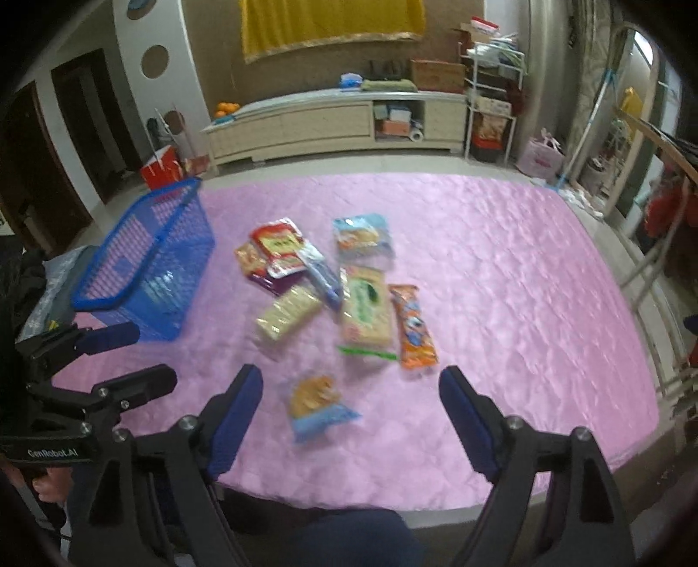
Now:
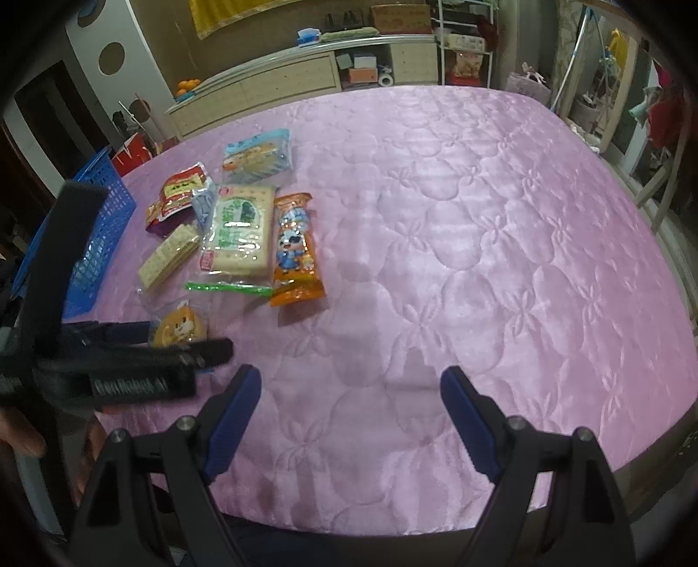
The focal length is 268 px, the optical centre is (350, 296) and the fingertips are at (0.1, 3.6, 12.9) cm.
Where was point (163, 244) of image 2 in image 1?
[282, 301]
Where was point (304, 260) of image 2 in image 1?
[426, 340]
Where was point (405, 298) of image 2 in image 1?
[479, 365]
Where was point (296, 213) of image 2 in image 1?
[415, 304]
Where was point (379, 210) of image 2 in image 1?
[461, 304]
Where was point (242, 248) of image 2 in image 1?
[376, 324]
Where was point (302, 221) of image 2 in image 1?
[419, 310]
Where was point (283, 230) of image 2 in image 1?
[407, 315]
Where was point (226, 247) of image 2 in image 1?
[365, 322]
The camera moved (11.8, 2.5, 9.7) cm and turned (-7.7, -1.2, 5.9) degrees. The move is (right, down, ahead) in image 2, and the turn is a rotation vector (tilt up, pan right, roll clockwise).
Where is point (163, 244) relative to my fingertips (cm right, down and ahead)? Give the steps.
Match in image 1: (282, 301)
Lens distortion: too large to triangulate
Depth ≈ 22.7 cm
Right of the camera ≈ -19.6 cm
Down from the camera ≈ -5.4 cm
From the fingertips = (right, down, depth) - fingertips = (-19.6, -5.4, 22.7) - (0.1, 3.6, 12.9) = (-19.7, -9.0, 9.8) cm
If I closed now, would that point be between the fingertips? no
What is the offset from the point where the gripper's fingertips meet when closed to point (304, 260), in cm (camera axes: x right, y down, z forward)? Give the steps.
Match in image 1: (426, 340)
Lens distortion: small
Without the rotation = (426, 340) rotated by (7.7, 1.2, -5.9) degrees = (433, 296)
Disparity in x = 433 - 304 = 129 px
Pixels from centre = 433 - 350 = 83 px
Depth = (focal length · move right - pixels from centre · move ahead) / disparity = (268 · 11.8 - 83 · 9.7) / 129 = (3162.4 - 805.1) / 129 = 2357.3 / 129 = 18.3 cm
Right of the camera = (x - centre x) · depth / focal length = (304 - 350) · 18.3 / 268 = -3.1 cm
Down from the camera = (y - centre y) · depth / focal length = (260 - 296) · 18.3 / 268 = -2.5 cm
From the fingertips = (right, down, depth) - fingertips = (-3.1, -2.5, 18.3) - (0.1, 3.6, 12.9) = (-3.2, -6.1, 5.4) cm
If I closed now, would that point be between the fingertips? no
